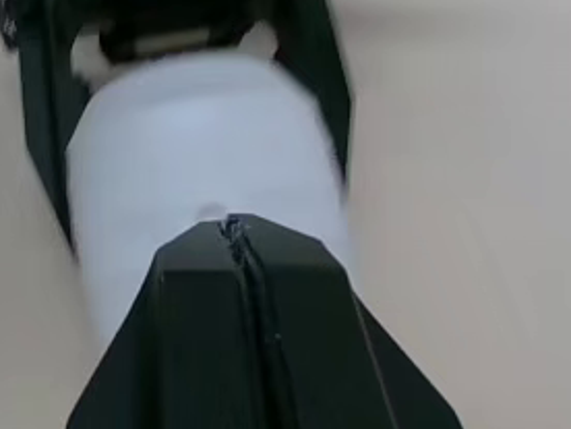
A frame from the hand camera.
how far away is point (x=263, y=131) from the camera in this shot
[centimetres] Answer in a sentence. The camera is separated from point (x=263, y=131) by 14.6 centimetres.
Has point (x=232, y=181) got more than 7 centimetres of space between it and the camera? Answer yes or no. yes
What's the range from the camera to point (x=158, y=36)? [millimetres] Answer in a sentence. Looking through the camera, point (x=158, y=36) is about 198 millimetres away.
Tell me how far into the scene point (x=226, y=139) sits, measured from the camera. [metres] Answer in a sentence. The estimated depth of point (x=226, y=139) from the camera is 0.145 metres.
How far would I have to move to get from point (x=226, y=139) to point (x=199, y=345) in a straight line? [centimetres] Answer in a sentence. The distance separating point (x=226, y=139) and point (x=199, y=345) is roughly 8.3 centimetres.
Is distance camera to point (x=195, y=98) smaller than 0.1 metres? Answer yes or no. no
